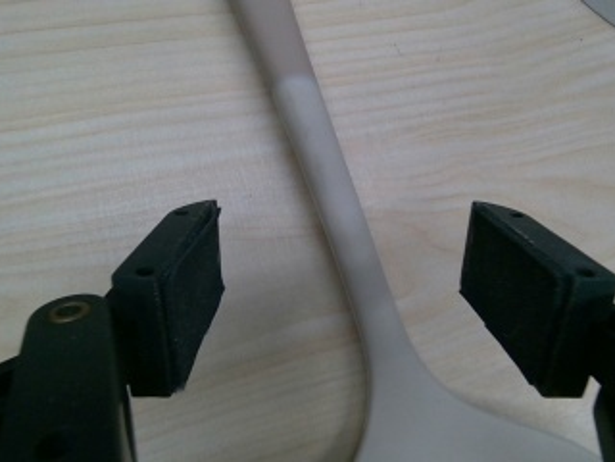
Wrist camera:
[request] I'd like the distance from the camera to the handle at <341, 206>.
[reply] The handle at <341, 206> sits about 13.1cm away.
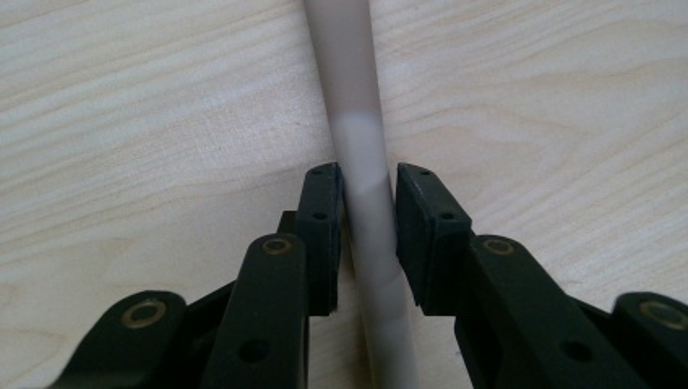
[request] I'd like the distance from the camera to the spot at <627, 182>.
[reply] The spot at <627, 182> sits about 11.8cm away.
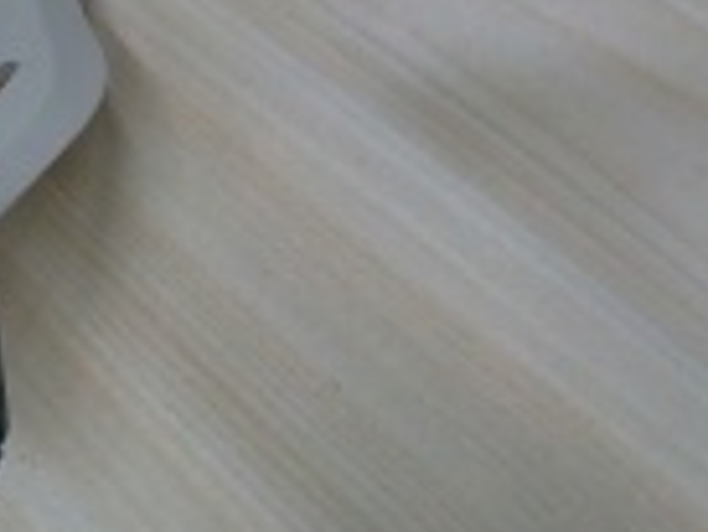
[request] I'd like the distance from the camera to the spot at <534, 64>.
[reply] The spot at <534, 64> sits about 23.2cm away.
